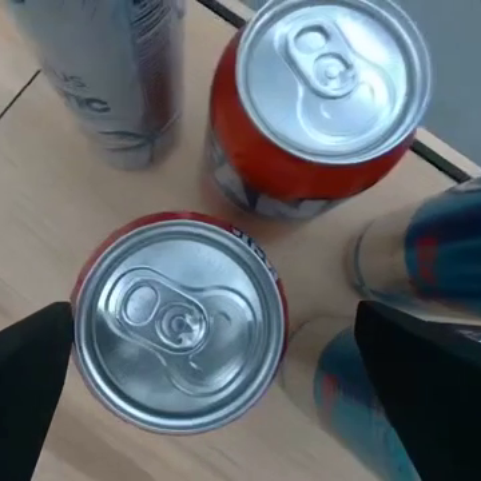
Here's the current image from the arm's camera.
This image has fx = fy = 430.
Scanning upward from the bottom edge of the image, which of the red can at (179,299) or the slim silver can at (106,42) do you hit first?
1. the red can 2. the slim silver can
1
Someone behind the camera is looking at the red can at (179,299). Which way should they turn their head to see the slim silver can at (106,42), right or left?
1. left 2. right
1
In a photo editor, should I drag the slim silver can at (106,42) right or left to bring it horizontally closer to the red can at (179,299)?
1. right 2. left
1
